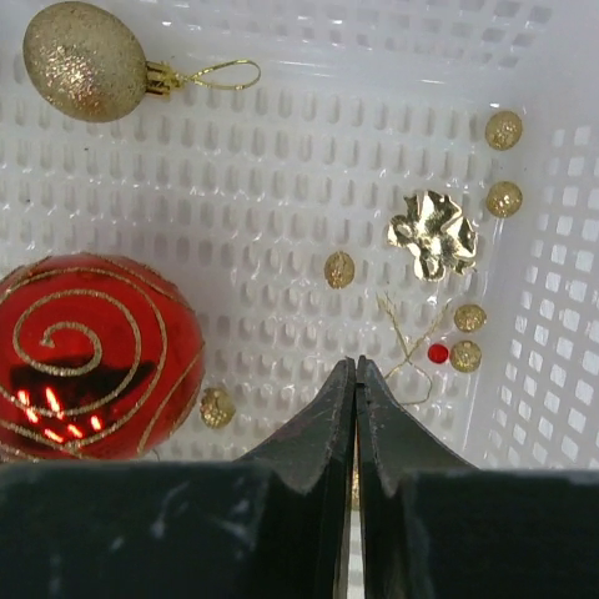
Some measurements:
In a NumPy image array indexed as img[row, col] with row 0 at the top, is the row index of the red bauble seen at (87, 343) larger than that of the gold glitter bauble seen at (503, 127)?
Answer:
yes
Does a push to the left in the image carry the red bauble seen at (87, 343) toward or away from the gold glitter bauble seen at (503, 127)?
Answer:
away from
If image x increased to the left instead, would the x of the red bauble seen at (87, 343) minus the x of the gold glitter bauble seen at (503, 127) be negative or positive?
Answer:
positive
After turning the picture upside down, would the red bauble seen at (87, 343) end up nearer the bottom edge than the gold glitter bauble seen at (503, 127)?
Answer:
no
